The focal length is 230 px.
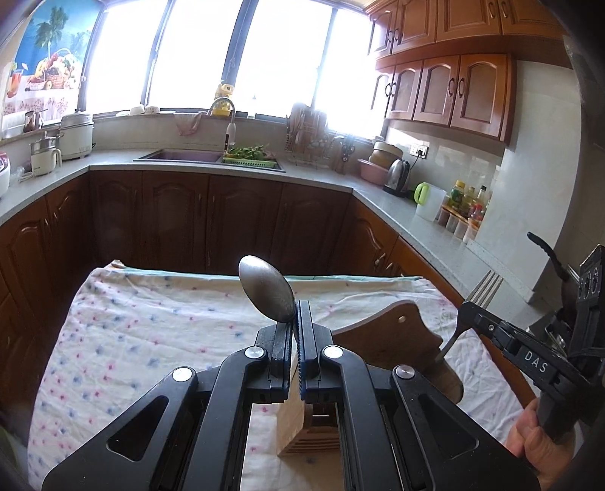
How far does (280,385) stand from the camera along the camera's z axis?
67 mm

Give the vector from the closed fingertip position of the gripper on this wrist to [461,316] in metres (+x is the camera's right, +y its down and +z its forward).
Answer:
(0.148, 0.024, 0.025)

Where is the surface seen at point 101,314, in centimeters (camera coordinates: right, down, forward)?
(-29.5, 10.4, 26.4)

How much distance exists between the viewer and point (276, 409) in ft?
0.749

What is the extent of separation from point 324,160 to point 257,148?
18.70 inches

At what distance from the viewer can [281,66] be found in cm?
135.8

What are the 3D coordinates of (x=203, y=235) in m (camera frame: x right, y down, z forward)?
(-0.451, -0.066, 1.150)

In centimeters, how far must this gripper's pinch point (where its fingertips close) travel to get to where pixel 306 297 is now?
28.8

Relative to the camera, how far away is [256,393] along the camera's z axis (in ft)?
0.216

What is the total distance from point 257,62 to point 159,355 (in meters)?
1.856

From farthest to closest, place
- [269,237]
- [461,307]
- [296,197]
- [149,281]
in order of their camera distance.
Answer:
1. [269,237]
2. [296,197]
3. [149,281]
4. [461,307]

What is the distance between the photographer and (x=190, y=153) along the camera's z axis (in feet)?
4.256

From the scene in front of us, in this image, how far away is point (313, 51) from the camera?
1.318 meters

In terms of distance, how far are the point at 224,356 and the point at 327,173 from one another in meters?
1.254

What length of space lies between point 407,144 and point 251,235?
1.304 m

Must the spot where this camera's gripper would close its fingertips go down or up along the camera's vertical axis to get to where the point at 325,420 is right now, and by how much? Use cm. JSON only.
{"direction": "down", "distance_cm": 8.5}

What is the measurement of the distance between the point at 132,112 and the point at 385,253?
183.8 cm

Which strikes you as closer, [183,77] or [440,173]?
[440,173]

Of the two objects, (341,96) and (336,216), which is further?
(341,96)

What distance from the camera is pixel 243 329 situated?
0.326 meters

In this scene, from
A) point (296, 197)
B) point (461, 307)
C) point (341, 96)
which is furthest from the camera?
point (341, 96)

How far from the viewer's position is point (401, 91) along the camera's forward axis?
42.54 inches

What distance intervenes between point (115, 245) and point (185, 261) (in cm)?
45.7

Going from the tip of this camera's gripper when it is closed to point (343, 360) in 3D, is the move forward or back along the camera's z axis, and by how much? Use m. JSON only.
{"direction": "back", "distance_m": 0.058}

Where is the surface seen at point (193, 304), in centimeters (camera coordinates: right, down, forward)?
(-15.6, 9.1, 34.4)

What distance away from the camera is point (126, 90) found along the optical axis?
117.3cm

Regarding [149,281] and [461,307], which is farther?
[149,281]
